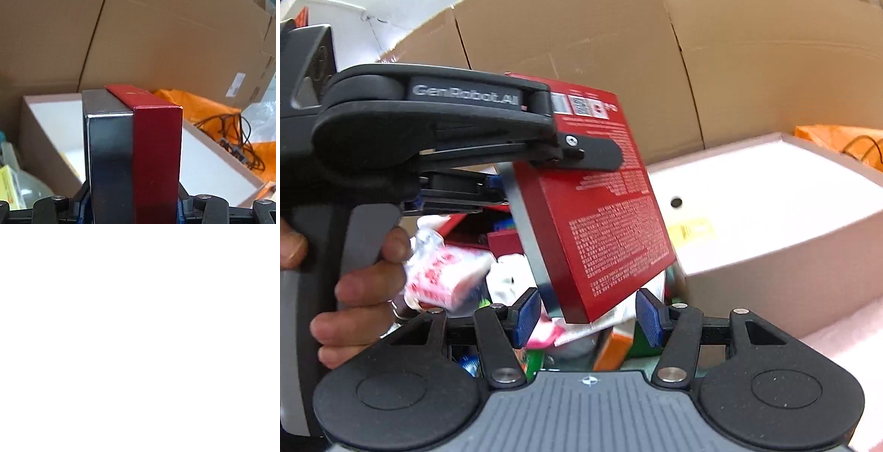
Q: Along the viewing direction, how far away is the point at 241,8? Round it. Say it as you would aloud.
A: Sixty-nine centimetres
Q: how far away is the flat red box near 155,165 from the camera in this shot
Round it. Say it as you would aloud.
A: Ten centimetres
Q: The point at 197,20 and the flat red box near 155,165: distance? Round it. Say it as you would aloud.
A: Fifty-six centimetres
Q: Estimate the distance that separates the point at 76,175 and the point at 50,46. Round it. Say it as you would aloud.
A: Twenty-two centimetres
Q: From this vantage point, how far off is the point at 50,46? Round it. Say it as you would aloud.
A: Forty centimetres
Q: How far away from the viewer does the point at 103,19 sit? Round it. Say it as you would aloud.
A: Forty-four centimetres
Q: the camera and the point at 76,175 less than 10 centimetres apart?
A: No
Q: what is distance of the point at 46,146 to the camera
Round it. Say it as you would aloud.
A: Thirty-three centimetres
